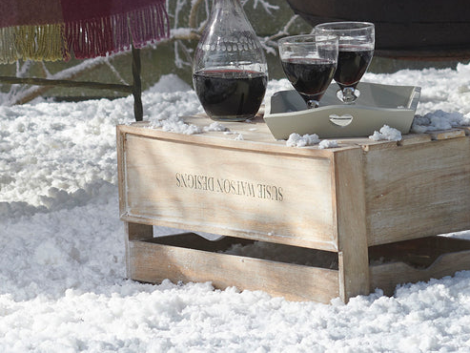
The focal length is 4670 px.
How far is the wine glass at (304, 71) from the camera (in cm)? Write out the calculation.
Opposite edges: (309, 34), (309, 108)
True span ~ 11.8 cm
Apparent span = 108 - 34 = 74 px
Distance = focal length * true span / apparent span = 4670 * 11.8 / 74 = 744.7 cm
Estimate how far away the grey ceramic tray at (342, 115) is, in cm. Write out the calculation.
Opposite edges: (263, 116), (417, 106)
True span ~ 24.4 cm
Apparent span = sqrt((417 - 263)**2 + (116 - 106)**2) = 154 px
Distance = focal length * true span / apparent span = 4670 * 24.4 / 154 = 739.9 cm
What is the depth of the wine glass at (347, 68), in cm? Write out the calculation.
Opposite edges: (344, 21), (344, 102)
True span ~ 13.0 cm
Apparent span = 102 - 21 = 81 px
Distance = focal length * true span / apparent span = 4670 * 13.0 / 81 = 749.5 cm
